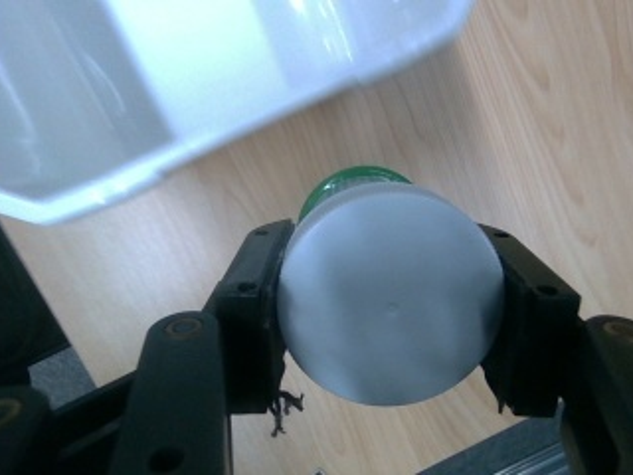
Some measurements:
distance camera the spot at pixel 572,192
11.8 in.
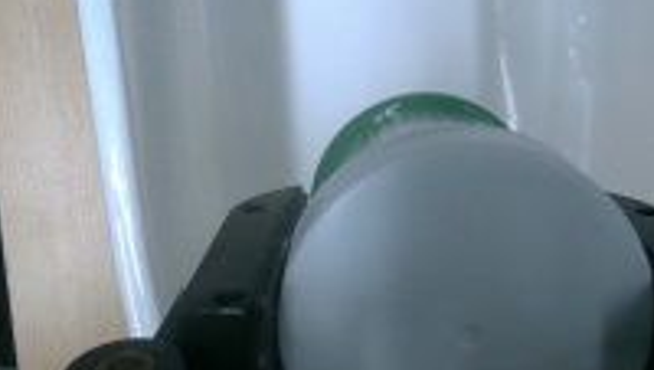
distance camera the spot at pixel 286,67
10.8 in.
